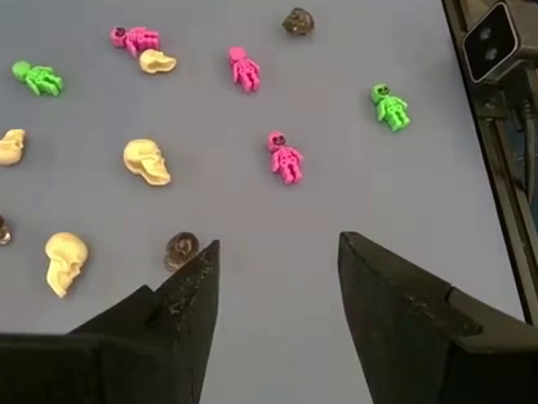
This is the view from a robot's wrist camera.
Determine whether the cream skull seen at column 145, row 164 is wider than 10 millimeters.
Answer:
yep
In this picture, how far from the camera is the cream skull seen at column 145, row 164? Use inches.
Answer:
around 9.9 inches
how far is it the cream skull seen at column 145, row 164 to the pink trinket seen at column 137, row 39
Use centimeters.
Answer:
around 10.3 centimeters
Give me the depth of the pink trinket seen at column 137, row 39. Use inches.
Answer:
around 11.7 inches
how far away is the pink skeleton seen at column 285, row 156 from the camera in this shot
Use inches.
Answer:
around 10.4 inches
